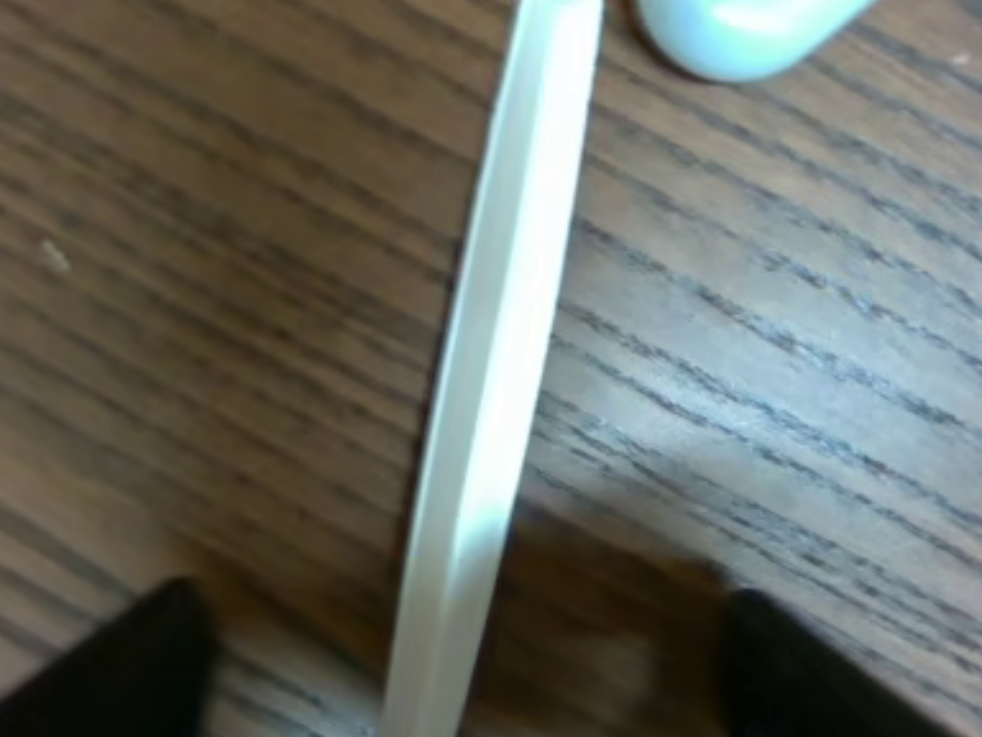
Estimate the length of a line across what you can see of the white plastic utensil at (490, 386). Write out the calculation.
True span: about 1.1 cm
Edge pixels: (437, 376), (535, 396)
Span in the image = sqrt((535 - 437)^2 + (396 - 376)^2) = 100 px
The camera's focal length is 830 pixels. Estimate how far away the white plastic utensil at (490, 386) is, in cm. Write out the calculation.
Depth = focal length * true span / span in the image = 830 * 1.1 / 100 = 9.1 cm
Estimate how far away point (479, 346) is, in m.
0.095
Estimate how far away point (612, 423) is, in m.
0.097
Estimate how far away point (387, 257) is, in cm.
9.6
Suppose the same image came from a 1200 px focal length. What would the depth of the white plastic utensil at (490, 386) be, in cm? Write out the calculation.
Depth = focal length * true span / span in the image = 1200 * 1.1 / 100 = 13.2 cm
